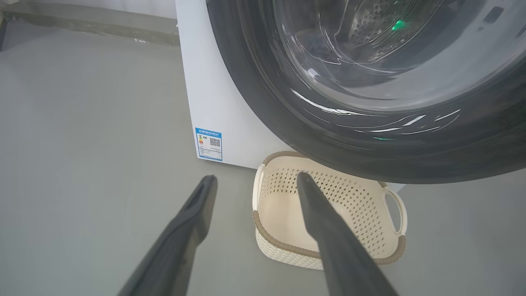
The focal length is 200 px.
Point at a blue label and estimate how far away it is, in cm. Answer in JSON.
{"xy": [208, 143], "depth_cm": 51.0}
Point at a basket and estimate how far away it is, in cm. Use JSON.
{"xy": [279, 242], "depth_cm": 30.9}
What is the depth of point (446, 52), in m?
0.305
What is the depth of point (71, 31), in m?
1.015
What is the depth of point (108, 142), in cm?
57.5
